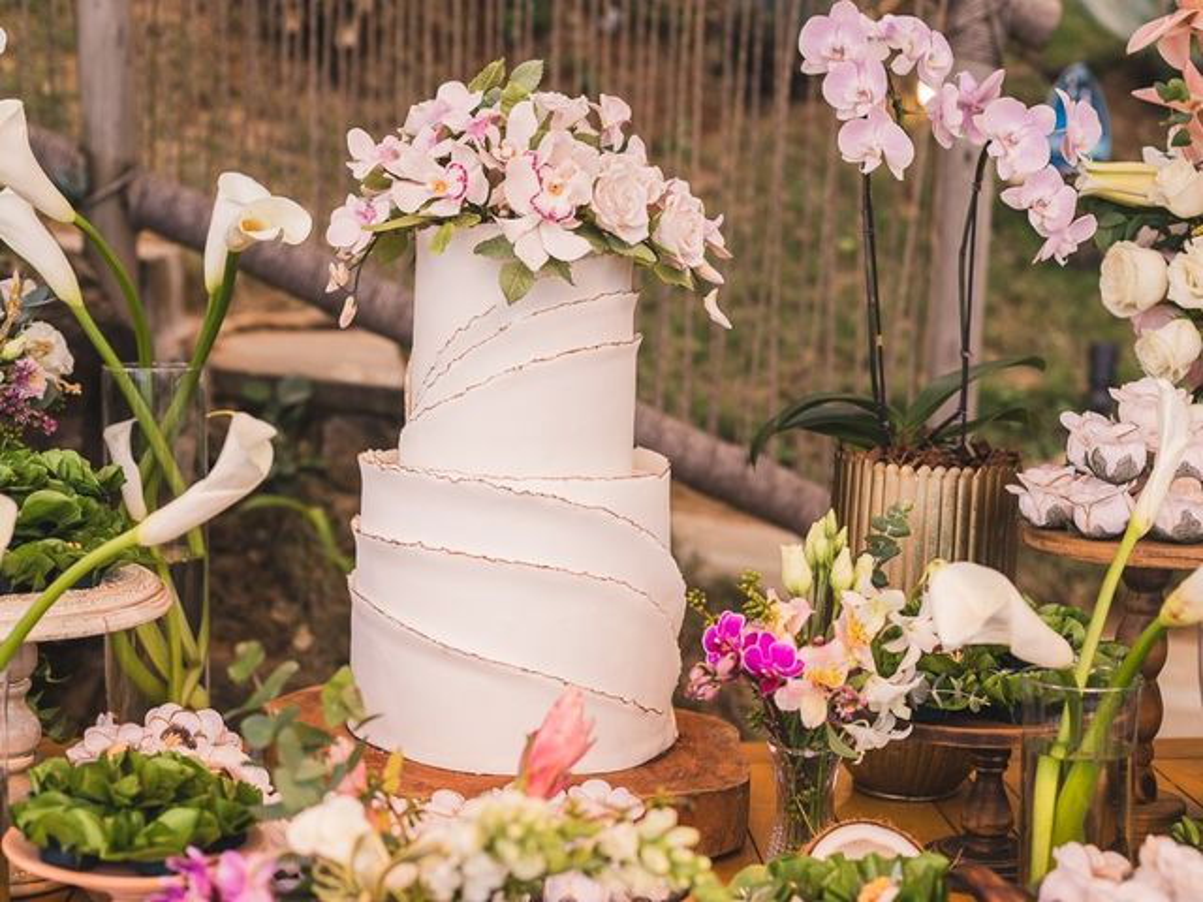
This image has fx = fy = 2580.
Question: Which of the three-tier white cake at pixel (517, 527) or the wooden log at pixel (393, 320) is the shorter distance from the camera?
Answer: the three-tier white cake

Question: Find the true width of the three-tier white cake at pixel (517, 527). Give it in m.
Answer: around 0.21 m

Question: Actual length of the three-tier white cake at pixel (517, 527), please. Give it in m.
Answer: around 0.37 m

